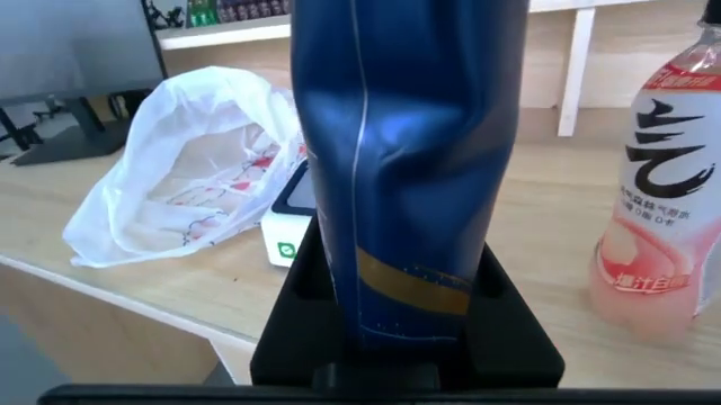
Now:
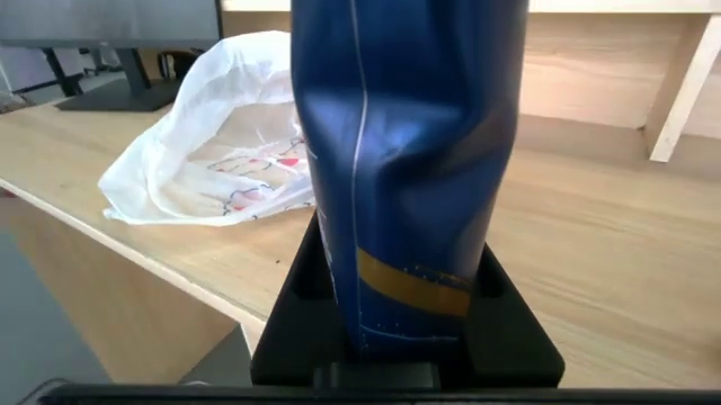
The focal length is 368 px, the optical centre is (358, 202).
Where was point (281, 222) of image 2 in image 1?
[236, 243]
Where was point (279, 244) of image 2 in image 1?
[237, 264]
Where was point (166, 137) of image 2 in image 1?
[122, 180]
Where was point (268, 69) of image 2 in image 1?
[212, 101]
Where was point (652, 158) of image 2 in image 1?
[559, 134]
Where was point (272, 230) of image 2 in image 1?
[229, 252]
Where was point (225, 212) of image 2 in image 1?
[185, 242]
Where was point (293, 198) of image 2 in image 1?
[245, 220]
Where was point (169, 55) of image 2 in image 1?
[119, 96]
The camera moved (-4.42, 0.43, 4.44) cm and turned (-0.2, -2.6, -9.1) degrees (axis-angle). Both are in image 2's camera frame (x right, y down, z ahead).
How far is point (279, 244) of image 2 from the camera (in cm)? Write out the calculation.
Match in image 1: (237, 264)
Lens distortion: small
Corrected for the turn = (237, 264) rotated by (0.2, 2.6, 9.1) degrees = (247, 244)
Disparity in x = 247 - 279 = -32 px
Pixels from centre = 247 - 358 = -111 px
Depth = (focal length * move right - pixels from centre * move ahead) / disparity = (368 * (-4.42) - (-111) * 4.44) / (-32) = (-1626.56 - (-492.84)) / (-32) = -1133.72 / (-32) = 35.4 cm
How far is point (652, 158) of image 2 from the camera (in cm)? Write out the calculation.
Match in image 1: (559, 134)
Lens distortion: small
Corrected for the turn = (559, 134) rotated by (0.2, 2.6, 9.1) degrees = (590, 166)
Disparity in x = 590 - 652 = -62 px
Pixels from centre = 590 - 358 = 232 px
Depth = (focal length * move right - pixels from centre * move ahead) / disparity = (368 * (-4.42) - 232 * 4.44) / (-62) = (-1626.56 - 1030.08) / (-62) = -2656.64 / (-62) = 42.8 cm
